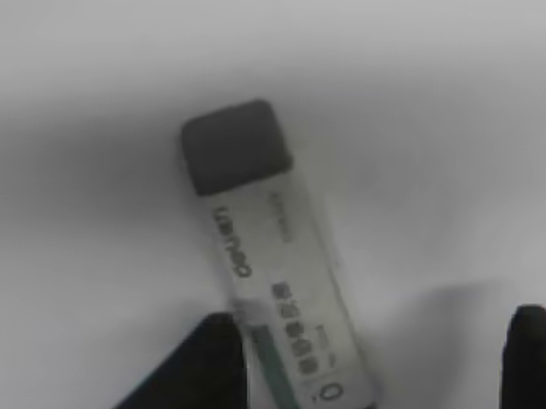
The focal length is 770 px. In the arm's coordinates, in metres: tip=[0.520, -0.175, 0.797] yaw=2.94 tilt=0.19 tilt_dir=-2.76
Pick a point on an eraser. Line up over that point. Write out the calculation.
Eraser: at (285, 285)
Going straight down, the gripper lands at: (375, 364)
Error right in the picture ≈ -0.013 m
Error up in the picture ≈ 0.015 m
Picture right, in the arm's axes = (cos(yaw), sin(yaw)) = (cos(2.94), sin(2.94)) = (-0.980, 0.200)
Picture up, in the arm's axes = (-sin(yaw), cos(yaw)) = (-0.200, -0.980)
Move = error right × picture right + error up × picture up = -0.013 × (-0.980, 0.200) + 0.015 × (-0.200, -0.980) = (0.010, -0.017) m
Target = tip + move = (0.520, -0.175) + (0.010, -0.017) = (0.530, -0.192) m
Length of the move = √(0.010² + (-0.017)²) = 0.01972 m
Lined up before the move (within 0.02 m)? 0.01972 < 0.02, so yes
